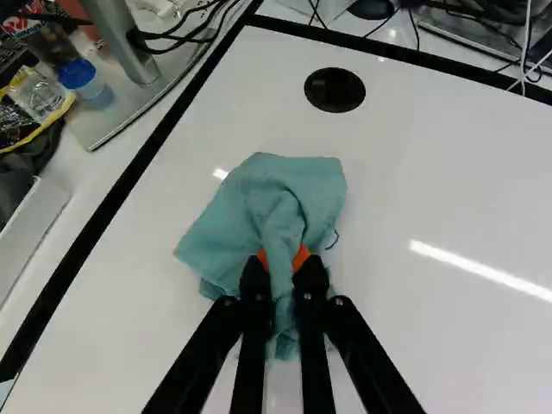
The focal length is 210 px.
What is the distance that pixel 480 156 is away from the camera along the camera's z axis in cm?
25.9

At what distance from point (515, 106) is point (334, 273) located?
36.9 centimetres

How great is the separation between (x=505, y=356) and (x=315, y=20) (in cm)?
51.2

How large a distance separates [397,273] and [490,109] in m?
0.287

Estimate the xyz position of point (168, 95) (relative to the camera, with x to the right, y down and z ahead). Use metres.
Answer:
(-0.197, -0.203, 0.350)

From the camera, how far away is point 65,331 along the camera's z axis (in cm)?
19.3

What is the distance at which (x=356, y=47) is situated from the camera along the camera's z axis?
0.331 meters

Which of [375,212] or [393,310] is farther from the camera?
[375,212]

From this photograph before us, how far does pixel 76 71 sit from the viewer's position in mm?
312

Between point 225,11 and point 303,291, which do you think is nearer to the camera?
point 303,291

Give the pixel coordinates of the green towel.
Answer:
[234, 211]

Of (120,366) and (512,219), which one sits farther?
(512,219)

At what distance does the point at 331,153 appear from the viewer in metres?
0.263

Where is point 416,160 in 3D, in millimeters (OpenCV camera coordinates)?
(167, -67, 258)

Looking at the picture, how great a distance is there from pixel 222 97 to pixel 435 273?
34.8 centimetres

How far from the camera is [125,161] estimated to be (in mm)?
301

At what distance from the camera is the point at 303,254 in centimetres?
15.3

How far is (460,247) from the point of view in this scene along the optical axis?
8.67 inches
